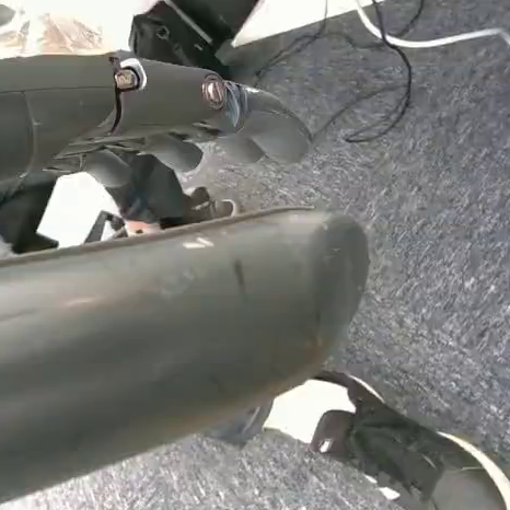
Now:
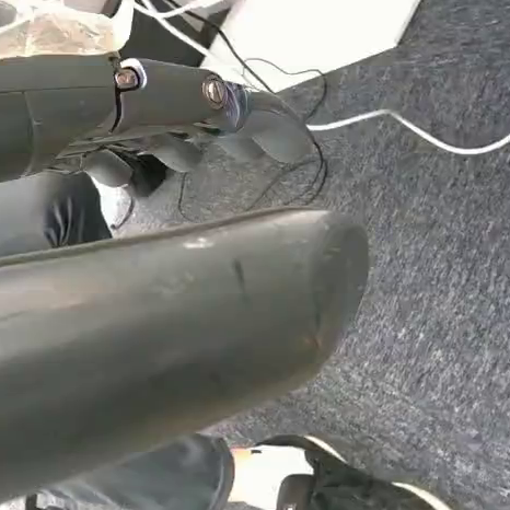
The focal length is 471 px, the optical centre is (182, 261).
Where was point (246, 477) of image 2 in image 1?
[283, 407]
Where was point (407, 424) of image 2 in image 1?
[461, 376]
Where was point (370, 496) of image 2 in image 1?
[413, 441]
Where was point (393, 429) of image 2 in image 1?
[444, 379]
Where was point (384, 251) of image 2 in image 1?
[464, 193]
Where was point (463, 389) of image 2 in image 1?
out of view
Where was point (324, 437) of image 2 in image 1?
[367, 378]
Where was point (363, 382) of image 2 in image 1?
[418, 329]
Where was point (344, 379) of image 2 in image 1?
[396, 323]
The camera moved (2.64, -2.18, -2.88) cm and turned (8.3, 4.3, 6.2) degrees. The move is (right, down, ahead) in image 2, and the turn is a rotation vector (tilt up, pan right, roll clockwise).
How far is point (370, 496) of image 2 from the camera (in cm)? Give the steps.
Same point in image 1: (413, 441)
Lens distortion: small
Without the rotation = (413, 441) rotated by (-8.3, -4.3, -6.2) degrees = (406, 490)
Disparity in x = 406 − 370 = 36 px
Pixels from centre = 406 − 182 = 224 px
Depth = (focal length × move right − pixels from centre × move ahead) ÷ disparity = (471 × 2.64 − 224 × (-2.88)) ÷ 36 = (1243.44 − (-645.12)) ÷ 36 = 1888.56 ÷ 36 = 52.5 cm
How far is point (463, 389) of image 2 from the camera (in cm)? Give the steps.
Same point in image 1: out of view, so can't triangulate
Depth ≈ 55.5 cm
